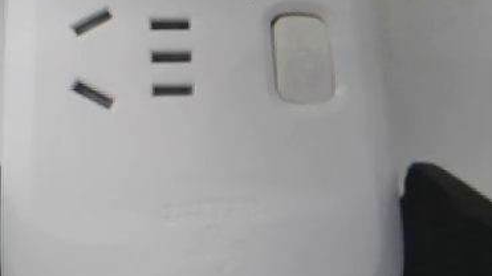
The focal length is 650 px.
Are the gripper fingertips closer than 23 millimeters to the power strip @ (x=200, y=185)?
yes
